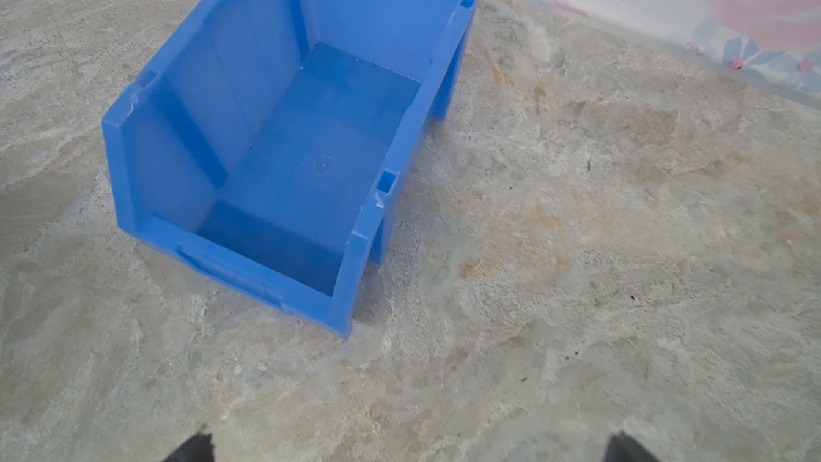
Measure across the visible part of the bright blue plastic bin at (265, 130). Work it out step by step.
Physical size ≈ 15.5 cm
Edge pixels: (165, 43), (415, 152)
Size in pixels = √((415 - 165)² + (152 - 43)²) = 273 px
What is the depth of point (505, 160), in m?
0.358
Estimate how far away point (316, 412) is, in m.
0.272
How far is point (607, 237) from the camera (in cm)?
33.8
